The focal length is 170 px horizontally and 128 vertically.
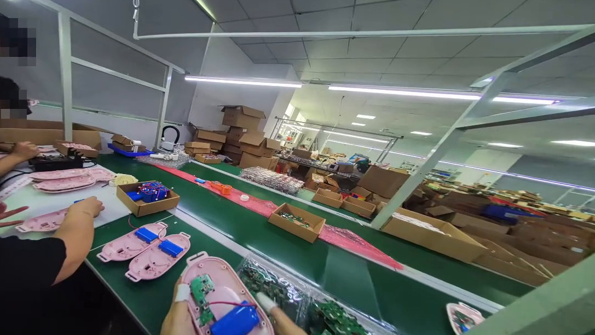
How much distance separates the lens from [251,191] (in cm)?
154.8

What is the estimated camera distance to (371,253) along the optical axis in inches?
36.32

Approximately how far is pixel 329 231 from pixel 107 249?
92.0cm

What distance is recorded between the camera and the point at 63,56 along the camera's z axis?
21.55 inches

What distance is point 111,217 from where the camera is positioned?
41.2 centimetres

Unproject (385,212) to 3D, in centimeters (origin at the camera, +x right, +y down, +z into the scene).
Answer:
(47.7, 34.9, 130.3)

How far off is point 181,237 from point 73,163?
0.855 m

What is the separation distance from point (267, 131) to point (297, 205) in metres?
2.867

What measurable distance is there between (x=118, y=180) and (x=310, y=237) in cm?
92.9

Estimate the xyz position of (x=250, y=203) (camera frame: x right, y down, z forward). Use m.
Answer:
(-0.251, 0.268, 0.942)

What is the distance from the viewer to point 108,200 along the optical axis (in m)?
0.478

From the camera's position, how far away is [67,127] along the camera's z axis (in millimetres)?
692

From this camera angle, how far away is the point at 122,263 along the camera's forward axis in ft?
1.049

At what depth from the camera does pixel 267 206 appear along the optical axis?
0.983 m

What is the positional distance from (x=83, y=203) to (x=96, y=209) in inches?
1.80

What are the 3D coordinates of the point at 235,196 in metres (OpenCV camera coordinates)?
(-0.341, 0.225, 0.938)

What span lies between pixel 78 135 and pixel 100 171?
791 mm

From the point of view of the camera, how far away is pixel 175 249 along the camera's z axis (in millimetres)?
421
